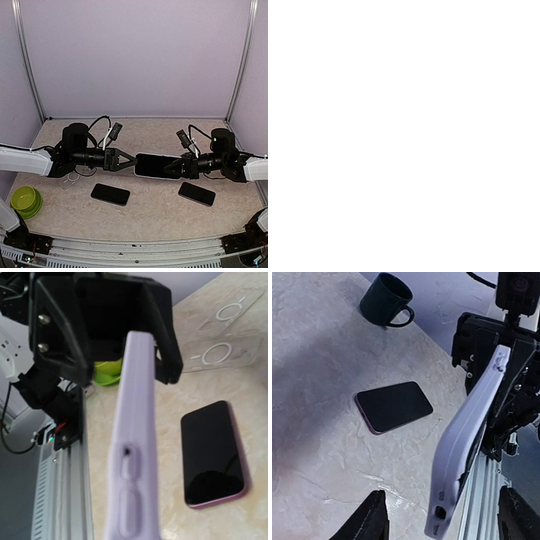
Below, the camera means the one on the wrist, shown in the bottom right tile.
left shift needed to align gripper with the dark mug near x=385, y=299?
yes
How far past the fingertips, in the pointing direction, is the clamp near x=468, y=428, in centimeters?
1.3 cm
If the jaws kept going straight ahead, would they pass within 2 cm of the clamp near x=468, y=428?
no
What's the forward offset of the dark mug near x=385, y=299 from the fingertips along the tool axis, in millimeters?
417 mm
